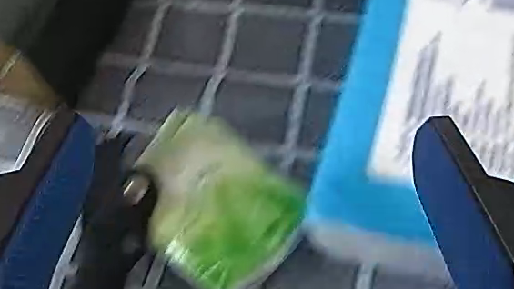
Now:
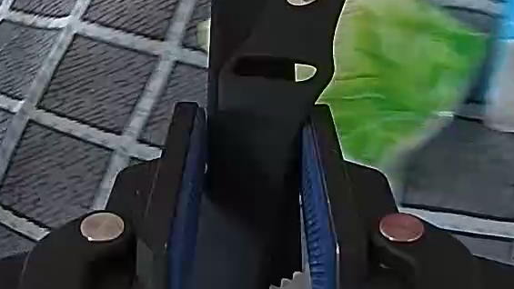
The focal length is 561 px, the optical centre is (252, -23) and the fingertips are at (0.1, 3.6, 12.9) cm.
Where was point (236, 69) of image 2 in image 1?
[93, 230]
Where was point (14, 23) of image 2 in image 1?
out of view
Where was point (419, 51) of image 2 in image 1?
[258, 210]
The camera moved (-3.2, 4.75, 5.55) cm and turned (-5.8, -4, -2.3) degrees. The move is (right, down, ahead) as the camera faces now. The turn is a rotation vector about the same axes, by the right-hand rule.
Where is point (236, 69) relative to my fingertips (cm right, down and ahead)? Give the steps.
Same point in image 1: (93, 230)
Lens distortion: too large to triangulate
Depth ≈ 12.7 cm
Right of the camera = (x − centre x) × depth ÷ focal length = (236 − 252) × 12.7 ÷ 561 = -0.4 cm
Down from the camera = (y − centre y) × depth ÷ focal length = (69 − (-23)) × 12.7 ÷ 561 = 2.1 cm
Offset = (right, down, depth) − fingertips = (-0.4, 2.1, 12.7) − (0.1, 3.6, 12.9) = (-0.5, -1.5, -0.2) cm
Between the fingers? maybe
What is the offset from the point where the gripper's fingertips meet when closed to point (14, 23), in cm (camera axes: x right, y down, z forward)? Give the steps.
Same point in image 1: out of view, so can't triangulate
Depth ≈ 22.1 cm
Right of the camera ≈ -10.0 cm
Down from the camera ≈ 1.9 cm
Offset = (right, down, depth) − fingertips = (-10.0, 1.9, 22.1) − (0.1, 3.6, 12.9) = (-10.1, -1.7, 9.2) cm
Between the fingers? no
